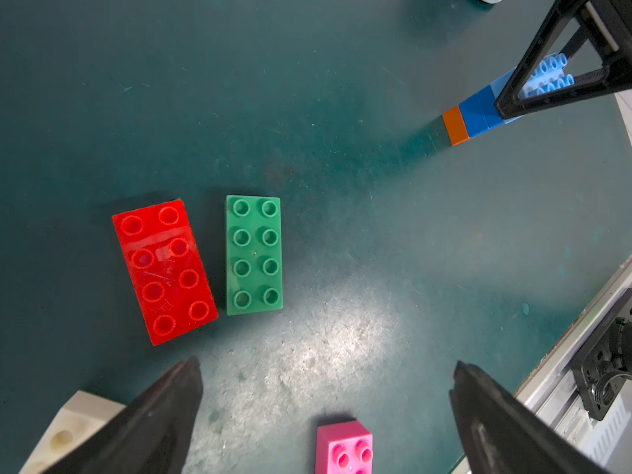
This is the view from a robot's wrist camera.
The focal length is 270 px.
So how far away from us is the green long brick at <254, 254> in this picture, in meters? around 0.154 m
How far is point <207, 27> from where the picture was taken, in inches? around 6.9 in
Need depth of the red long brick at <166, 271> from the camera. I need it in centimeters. around 14.0 cm
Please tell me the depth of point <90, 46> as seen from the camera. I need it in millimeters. around 151 mm
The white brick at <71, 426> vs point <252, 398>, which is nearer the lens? the white brick at <71, 426>
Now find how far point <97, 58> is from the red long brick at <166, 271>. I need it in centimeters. around 11.9 cm
